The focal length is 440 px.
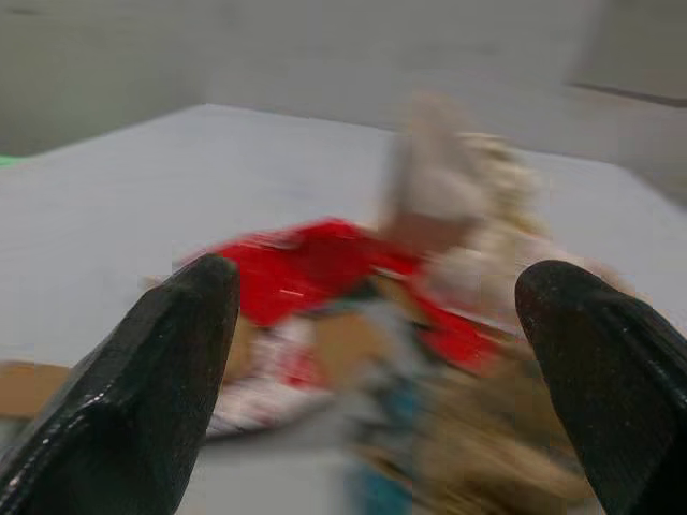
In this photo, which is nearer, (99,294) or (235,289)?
(235,289)

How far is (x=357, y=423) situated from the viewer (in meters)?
0.20

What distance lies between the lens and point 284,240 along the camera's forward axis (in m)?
0.29

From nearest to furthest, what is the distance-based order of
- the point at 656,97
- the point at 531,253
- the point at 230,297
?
the point at 230,297, the point at 531,253, the point at 656,97

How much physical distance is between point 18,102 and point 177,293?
111.4 cm

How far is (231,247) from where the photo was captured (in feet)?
0.90

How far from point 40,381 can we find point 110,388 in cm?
17.2

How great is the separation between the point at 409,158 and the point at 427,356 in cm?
11.5

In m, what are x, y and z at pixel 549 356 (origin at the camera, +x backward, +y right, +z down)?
(-0.089, 0.043, 0.021)

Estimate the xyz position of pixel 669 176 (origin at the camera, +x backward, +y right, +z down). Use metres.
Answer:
(-0.872, 0.665, -0.161)

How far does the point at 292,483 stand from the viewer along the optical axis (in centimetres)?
17.5

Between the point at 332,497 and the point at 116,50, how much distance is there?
960 mm

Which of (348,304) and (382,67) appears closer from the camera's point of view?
(348,304)

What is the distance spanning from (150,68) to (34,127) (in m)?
0.30

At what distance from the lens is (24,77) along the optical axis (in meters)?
0.89

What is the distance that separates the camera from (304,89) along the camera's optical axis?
2.860 ft

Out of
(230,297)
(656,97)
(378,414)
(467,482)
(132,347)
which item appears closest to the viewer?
(132,347)

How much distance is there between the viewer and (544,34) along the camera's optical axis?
0.83 metres

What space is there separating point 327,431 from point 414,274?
105 mm

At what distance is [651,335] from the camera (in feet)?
0.21

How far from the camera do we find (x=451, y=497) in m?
0.15

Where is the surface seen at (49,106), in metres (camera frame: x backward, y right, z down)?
(-0.909, -0.613, -0.314)

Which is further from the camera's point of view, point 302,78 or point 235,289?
point 302,78
